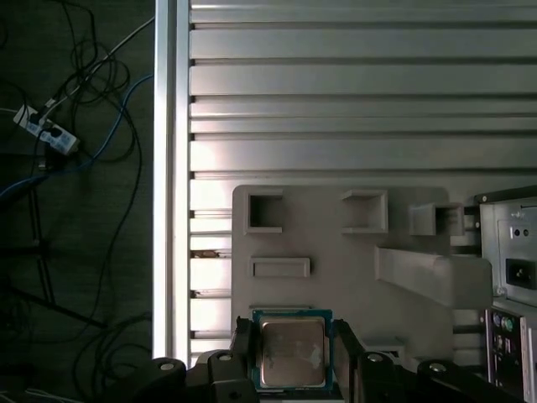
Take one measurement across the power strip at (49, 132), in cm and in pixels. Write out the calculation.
True size ≈ 24.5 cm
Opposite edges: (17, 111), (76, 150)
Size in pixels = √((76 − 17)² + (150 − 111)²) = 71 px
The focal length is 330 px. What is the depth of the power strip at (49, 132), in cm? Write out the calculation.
Distance = focal length × true size ÷ size in pixels = 330 × 24.5 ÷ 71 = 113.9 cm
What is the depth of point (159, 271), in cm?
32.9
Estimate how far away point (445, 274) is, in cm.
19.2
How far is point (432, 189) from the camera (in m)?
0.335
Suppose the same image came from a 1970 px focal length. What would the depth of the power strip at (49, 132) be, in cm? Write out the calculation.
Distance = focal length × true size ÷ size in pixels = 1970 × 24.5 ÷ 71 = 679.8 cm
